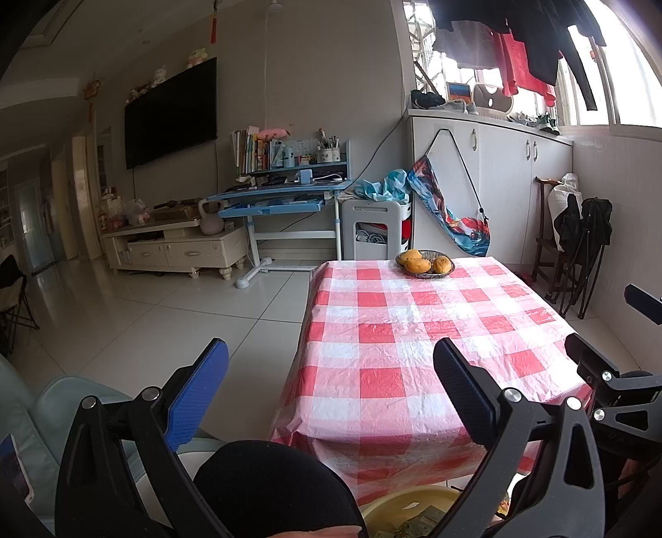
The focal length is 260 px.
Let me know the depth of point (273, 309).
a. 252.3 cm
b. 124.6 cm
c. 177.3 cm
b.
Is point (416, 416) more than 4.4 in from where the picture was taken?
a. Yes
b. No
a.
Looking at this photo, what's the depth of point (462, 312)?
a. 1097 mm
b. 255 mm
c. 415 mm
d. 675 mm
c.
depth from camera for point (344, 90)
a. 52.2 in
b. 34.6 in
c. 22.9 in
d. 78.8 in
a.
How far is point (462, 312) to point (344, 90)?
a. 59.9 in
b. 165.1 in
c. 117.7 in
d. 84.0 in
a.
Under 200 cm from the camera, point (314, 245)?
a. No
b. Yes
b.
